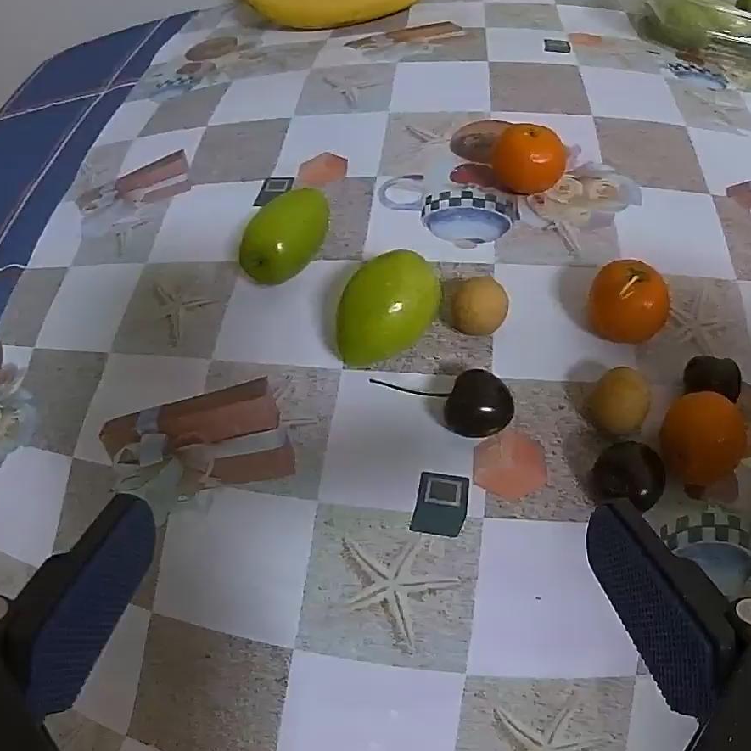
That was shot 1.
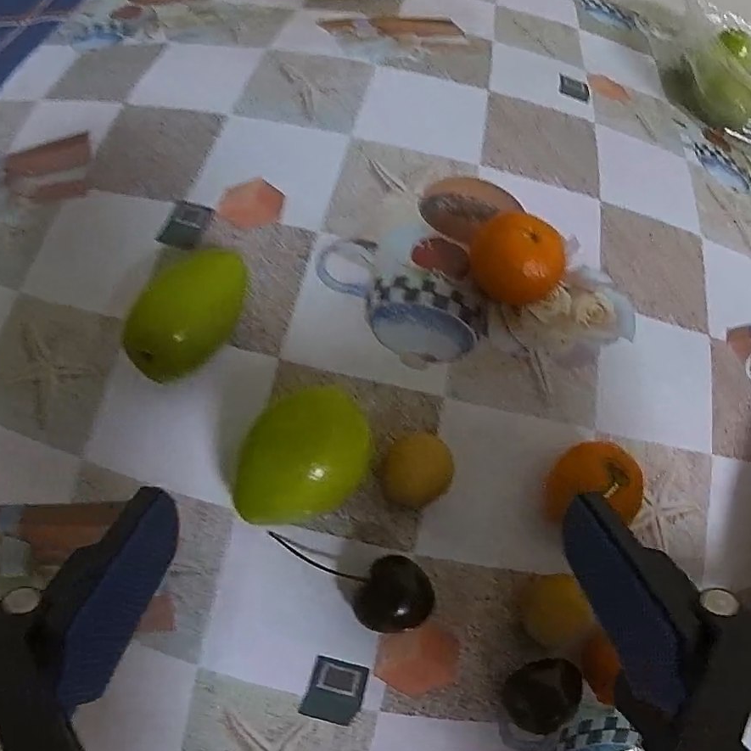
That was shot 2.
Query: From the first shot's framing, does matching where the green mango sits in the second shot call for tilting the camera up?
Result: yes
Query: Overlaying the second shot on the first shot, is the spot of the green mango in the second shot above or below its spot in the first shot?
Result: below
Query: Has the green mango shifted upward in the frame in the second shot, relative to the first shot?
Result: no
